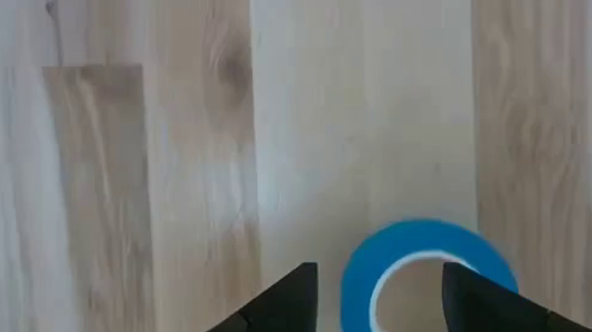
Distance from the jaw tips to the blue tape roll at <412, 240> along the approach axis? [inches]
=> 1.1 in
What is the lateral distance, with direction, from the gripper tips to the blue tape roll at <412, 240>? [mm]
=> 13 mm right
